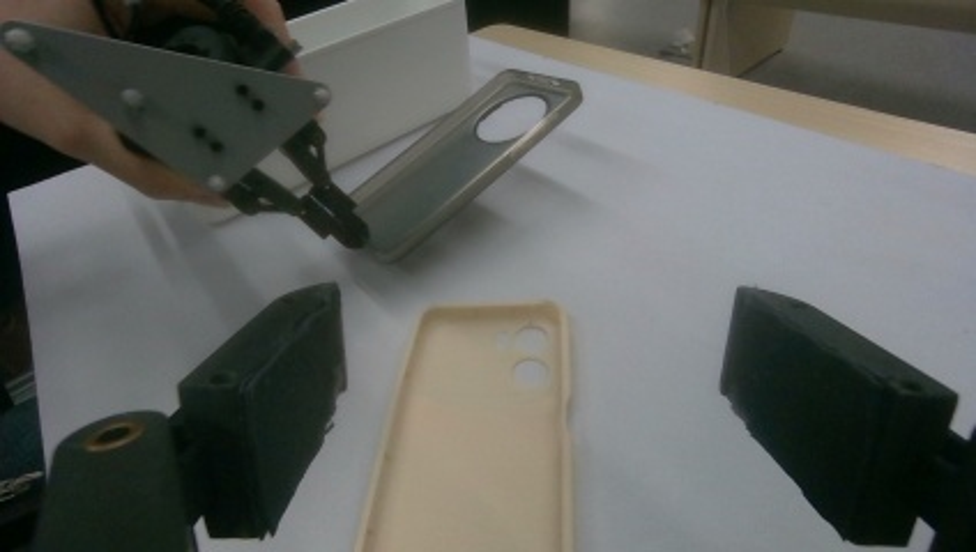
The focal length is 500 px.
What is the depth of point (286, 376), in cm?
7.3
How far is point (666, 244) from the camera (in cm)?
30.0
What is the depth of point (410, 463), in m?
0.220
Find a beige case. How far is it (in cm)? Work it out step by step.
Pixel: (473, 477)
Edges: (387, 426), (565, 426)
Apparent size = 565 − 387 = 178 px
Physical size ≈ 8.2 cm
Depth = focal length × physical size ÷ apparent size = 500 × 8.2 ÷ 178 = 23.0 cm
